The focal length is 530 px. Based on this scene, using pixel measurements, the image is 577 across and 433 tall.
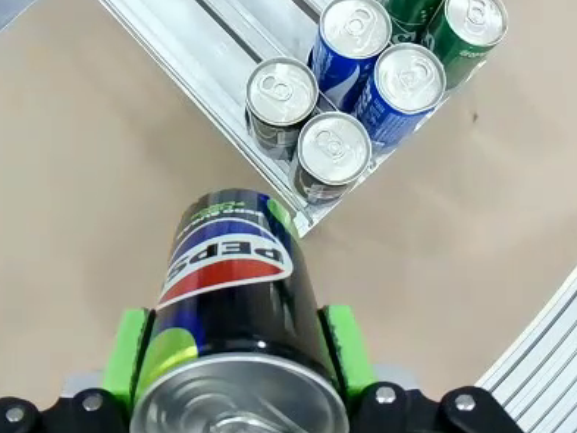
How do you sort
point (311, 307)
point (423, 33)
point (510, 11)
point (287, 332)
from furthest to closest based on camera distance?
point (510, 11) → point (423, 33) → point (311, 307) → point (287, 332)

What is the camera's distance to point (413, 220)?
1.596ft

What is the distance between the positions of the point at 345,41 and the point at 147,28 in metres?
0.23

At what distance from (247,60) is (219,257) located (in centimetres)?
38.3

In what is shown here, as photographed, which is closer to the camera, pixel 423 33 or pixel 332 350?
pixel 332 350

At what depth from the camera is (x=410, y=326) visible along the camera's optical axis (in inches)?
18.82

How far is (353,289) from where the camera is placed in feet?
1.57

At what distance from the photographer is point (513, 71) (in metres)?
0.50

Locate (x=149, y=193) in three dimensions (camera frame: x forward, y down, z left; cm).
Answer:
(47.8, -2.1, 12.9)

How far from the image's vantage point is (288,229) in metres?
0.18

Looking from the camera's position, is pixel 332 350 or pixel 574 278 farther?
pixel 574 278

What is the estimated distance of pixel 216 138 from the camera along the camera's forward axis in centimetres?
48.5

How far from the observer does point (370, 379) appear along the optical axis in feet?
0.39

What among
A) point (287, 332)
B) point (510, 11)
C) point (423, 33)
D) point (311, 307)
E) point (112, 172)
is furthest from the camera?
point (510, 11)

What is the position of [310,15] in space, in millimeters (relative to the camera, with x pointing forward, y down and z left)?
(496, -198, -24)

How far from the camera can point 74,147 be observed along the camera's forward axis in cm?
47.8

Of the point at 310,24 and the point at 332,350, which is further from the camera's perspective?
the point at 310,24

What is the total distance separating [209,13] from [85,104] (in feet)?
0.50

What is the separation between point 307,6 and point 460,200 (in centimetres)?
24.2

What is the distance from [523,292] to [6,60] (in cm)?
57.9

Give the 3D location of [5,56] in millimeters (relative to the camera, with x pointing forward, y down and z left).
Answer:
(483, -166, 298)

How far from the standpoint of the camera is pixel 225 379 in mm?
105

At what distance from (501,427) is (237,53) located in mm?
448
